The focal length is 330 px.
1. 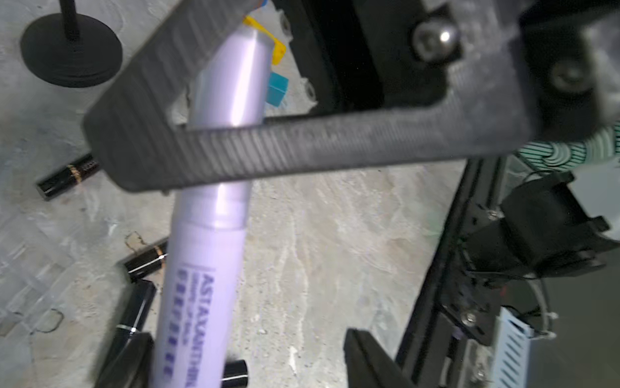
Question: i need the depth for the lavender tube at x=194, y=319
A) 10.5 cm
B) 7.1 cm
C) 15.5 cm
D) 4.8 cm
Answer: B) 7.1 cm

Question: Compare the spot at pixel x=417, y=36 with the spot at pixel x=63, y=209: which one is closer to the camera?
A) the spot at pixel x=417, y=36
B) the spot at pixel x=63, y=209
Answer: A) the spot at pixel x=417, y=36

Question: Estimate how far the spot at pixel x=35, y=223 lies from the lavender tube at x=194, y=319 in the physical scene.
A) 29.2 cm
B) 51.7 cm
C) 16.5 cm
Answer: A) 29.2 cm

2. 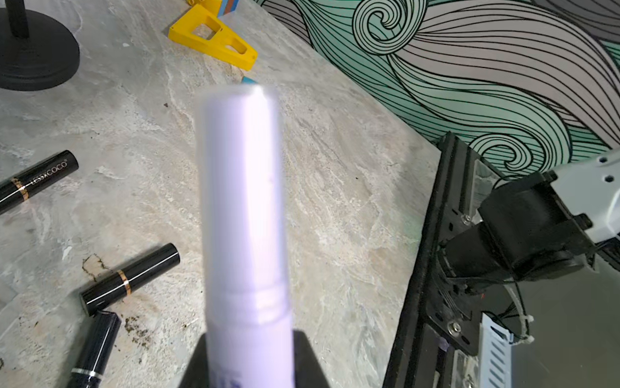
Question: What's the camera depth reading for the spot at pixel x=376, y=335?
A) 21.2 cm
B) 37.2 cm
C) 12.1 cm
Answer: B) 37.2 cm

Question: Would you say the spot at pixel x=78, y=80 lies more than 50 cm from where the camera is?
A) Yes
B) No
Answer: B) No

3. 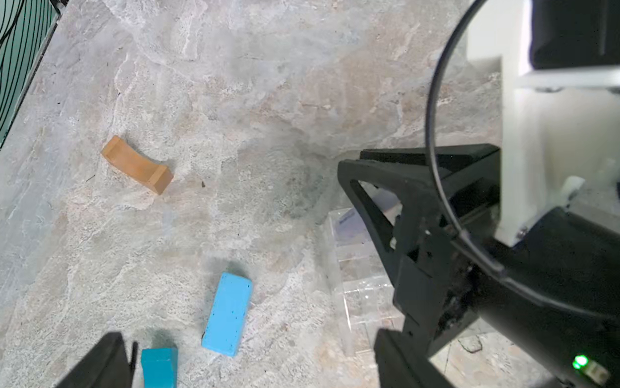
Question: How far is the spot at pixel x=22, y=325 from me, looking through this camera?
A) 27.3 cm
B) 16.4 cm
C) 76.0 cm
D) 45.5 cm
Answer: A) 27.3 cm

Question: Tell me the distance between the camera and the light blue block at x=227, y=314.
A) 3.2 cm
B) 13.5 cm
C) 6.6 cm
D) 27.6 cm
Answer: D) 27.6 cm

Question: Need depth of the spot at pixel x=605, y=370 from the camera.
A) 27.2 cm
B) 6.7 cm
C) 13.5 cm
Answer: C) 13.5 cm

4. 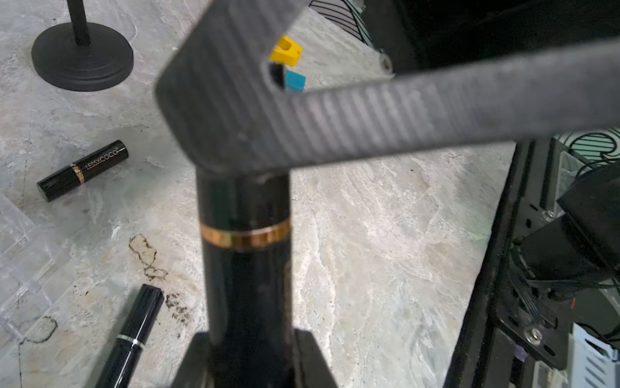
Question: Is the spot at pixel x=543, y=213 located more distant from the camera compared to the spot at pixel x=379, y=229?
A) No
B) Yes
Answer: B) Yes

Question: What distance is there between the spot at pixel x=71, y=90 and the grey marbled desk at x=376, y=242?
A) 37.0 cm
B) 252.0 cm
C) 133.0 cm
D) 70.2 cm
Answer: A) 37.0 cm

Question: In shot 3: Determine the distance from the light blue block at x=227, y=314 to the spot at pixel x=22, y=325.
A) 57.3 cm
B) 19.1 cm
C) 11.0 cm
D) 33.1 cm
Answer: B) 19.1 cm

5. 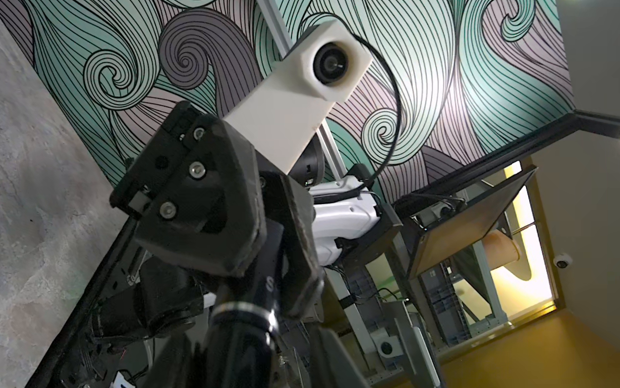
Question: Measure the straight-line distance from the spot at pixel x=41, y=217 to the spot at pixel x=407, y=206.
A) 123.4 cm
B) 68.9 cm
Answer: B) 68.9 cm

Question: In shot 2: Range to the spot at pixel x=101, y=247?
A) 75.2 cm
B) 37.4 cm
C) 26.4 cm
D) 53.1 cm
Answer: C) 26.4 cm

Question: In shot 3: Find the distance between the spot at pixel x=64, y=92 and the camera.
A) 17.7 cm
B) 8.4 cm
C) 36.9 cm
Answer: C) 36.9 cm

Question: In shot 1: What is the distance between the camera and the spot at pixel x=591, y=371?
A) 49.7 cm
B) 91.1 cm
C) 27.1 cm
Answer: A) 49.7 cm

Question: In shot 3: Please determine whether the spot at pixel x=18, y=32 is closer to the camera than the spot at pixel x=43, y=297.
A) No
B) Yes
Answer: A) No

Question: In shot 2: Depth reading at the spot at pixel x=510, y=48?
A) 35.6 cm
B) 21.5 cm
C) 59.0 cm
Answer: C) 59.0 cm

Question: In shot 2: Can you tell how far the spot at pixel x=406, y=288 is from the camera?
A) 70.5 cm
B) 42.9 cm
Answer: B) 42.9 cm

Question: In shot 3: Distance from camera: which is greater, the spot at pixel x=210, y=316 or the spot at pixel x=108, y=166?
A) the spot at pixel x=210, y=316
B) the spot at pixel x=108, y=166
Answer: B) the spot at pixel x=108, y=166

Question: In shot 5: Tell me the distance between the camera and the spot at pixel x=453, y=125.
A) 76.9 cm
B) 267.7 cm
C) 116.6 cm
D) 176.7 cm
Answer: A) 76.9 cm

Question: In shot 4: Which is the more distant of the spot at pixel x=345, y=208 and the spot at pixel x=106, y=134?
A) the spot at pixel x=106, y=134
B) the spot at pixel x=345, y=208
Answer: B) the spot at pixel x=345, y=208

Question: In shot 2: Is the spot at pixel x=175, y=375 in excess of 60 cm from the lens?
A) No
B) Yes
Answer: A) No

